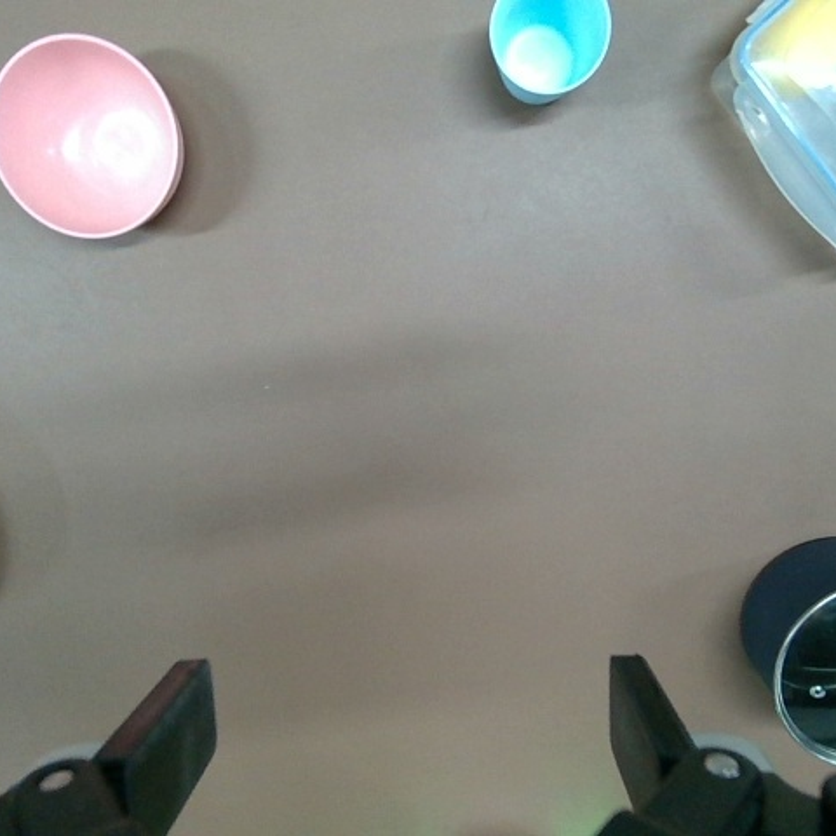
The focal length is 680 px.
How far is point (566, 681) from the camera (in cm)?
62.3
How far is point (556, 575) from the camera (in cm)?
59.8
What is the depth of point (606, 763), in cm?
64.3
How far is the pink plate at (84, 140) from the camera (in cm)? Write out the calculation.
Real size ≈ 13.4 cm
Edge pixels: (4, 183), (160, 89)
Size in the image = √((160 − 4)² + (183 − 89)²) = 182 px
Depth = focal length × real size / size in the image = 680 × 13.4 / 182 = 50.1 cm
